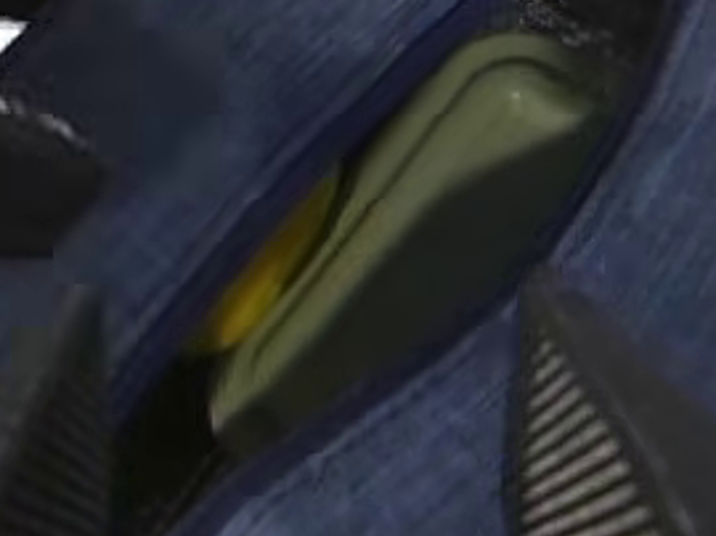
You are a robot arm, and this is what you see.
If you measured from the camera, would the lunch box at (425,218) or point (88,372) be closer?
point (88,372)
Please report the distance between the lens and point (295,463). Answer in cm.
20.6 centimetres
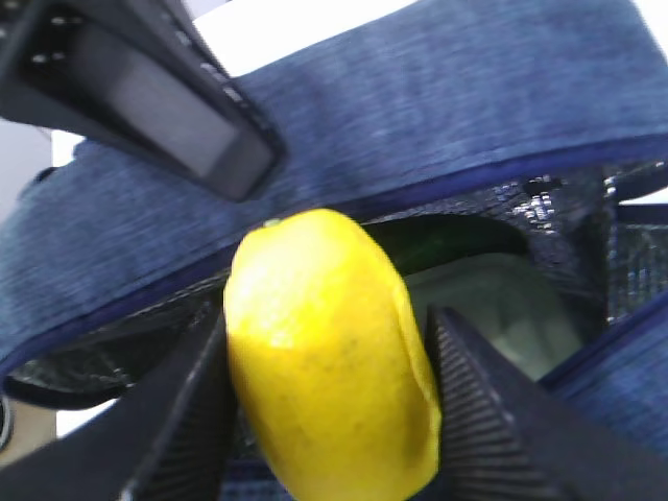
If you measured from the camera, would point (517,433) or the lemon at (324,407) be closer?
point (517,433)
Please report the distance between the lens and the black block at (157,95). Answer in cm.
13.9 centimetres
